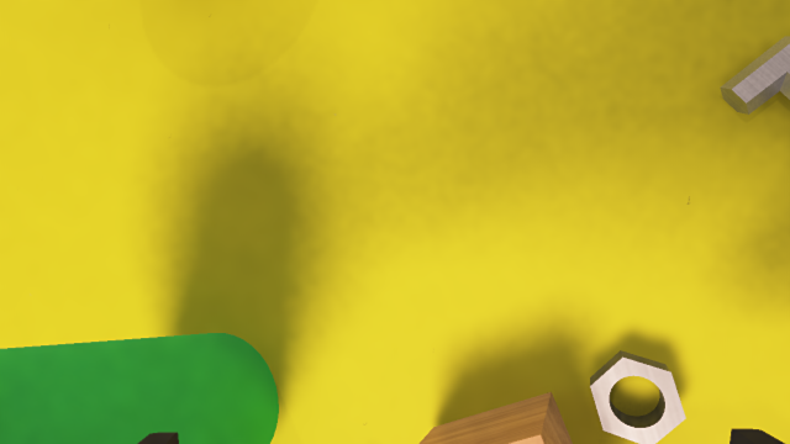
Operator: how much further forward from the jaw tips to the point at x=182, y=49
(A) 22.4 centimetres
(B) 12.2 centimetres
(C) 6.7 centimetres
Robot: B
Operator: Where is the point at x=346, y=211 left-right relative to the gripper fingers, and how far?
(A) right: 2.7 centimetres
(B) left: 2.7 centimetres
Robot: B
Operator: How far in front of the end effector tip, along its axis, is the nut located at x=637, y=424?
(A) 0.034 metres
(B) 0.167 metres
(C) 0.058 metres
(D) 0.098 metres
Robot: A
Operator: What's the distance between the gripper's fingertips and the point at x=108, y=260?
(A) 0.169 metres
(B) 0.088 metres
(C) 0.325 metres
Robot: A
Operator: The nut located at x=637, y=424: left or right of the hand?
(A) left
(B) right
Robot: B
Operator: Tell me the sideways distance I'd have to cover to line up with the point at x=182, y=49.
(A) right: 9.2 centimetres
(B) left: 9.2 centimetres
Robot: B
